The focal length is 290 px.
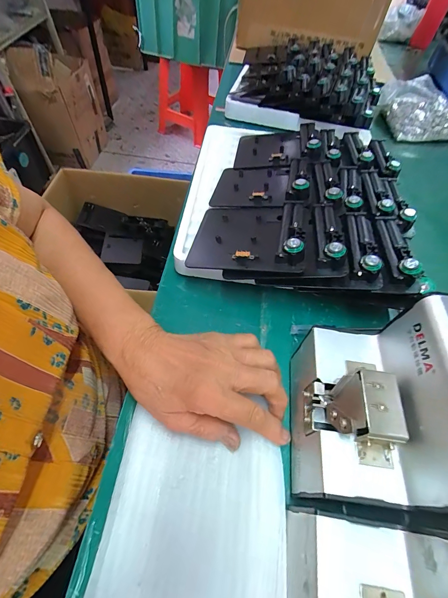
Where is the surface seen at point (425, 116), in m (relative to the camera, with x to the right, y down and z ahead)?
(0.468, -0.423, 0.678)

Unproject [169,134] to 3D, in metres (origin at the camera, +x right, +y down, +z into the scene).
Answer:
(-0.358, -1.075, 1.913)

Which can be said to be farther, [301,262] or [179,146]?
[179,146]

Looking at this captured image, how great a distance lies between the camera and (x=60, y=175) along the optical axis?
86.5 centimetres

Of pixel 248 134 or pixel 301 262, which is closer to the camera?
pixel 301 262

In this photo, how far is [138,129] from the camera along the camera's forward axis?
6.436ft

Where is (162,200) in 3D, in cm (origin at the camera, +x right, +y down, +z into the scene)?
(-19.4, -30.9, 91.9)

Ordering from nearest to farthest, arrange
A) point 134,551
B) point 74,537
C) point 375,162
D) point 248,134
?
point 134,551 → point 74,537 → point 375,162 → point 248,134

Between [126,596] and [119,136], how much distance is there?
216.4 cm

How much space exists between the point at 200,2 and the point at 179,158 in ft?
2.416

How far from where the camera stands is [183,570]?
0.713 ft

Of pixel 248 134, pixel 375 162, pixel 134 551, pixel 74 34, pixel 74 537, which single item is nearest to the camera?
pixel 134 551

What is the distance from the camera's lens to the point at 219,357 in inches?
10.27

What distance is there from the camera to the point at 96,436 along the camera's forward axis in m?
0.303

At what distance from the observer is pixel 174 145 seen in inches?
73.10

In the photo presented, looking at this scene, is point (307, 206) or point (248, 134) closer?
point (307, 206)

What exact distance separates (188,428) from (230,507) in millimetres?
70

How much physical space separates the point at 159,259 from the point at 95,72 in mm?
1503

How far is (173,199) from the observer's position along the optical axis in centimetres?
91.6

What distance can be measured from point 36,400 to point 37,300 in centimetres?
7.9

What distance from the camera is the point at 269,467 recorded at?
0.829 feet

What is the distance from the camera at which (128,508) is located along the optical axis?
9.35 inches

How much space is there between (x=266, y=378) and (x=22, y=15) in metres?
1.903
